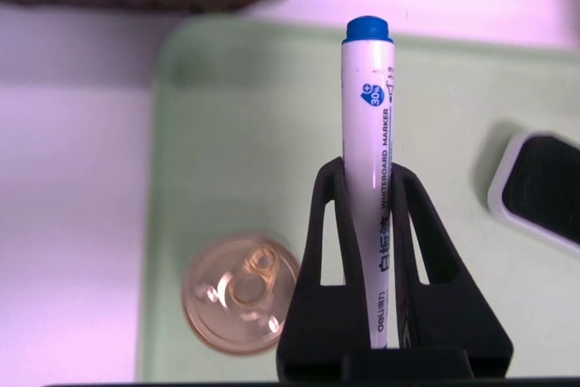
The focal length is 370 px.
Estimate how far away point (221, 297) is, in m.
0.196
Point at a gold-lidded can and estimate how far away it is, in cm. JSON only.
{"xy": [240, 278], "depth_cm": 19.7}
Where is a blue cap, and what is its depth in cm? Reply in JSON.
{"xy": [369, 26], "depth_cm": 11.3}
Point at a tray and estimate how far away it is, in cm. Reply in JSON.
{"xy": [247, 79], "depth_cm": 23.4}
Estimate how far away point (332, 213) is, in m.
0.238
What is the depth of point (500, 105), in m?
0.249
